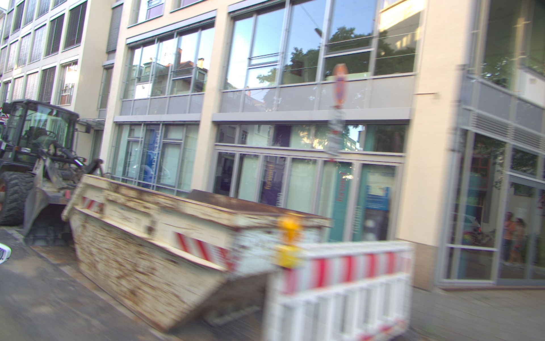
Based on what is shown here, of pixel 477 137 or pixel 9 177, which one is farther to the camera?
pixel 477 137

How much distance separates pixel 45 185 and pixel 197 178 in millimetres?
3758

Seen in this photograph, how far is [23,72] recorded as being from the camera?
20.3 meters

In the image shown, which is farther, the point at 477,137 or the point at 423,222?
the point at 477,137

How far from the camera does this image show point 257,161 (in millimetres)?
8132

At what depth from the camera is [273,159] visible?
308 inches

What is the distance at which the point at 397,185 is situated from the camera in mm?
5815

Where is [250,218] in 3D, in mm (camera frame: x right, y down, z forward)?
(-354, 594, 4298)

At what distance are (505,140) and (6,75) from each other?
107ft

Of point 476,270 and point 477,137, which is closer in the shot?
point 477,137

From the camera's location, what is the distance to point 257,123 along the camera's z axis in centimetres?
789

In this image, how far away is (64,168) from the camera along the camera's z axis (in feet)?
21.7

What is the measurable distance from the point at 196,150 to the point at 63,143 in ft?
12.0

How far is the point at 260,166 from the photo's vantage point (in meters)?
7.85

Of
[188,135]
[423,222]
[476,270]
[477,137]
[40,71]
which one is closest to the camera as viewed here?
[423,222]

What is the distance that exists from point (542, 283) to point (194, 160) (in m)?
10.0

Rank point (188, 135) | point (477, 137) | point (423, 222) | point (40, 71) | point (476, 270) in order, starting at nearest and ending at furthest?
point (423, 222) < point (477, 137) < point (476, 270) < point (188, 135) < point (40, 71)

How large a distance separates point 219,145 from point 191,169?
166cm

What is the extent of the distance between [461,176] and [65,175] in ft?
26.5

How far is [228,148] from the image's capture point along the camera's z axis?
857 centimetres

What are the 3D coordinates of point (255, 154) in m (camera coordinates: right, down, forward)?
(-0.53, -0.66, 7.98)

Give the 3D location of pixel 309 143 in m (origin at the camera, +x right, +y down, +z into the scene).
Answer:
(0.93, -0.87, 7.20)

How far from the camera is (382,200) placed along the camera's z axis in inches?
245
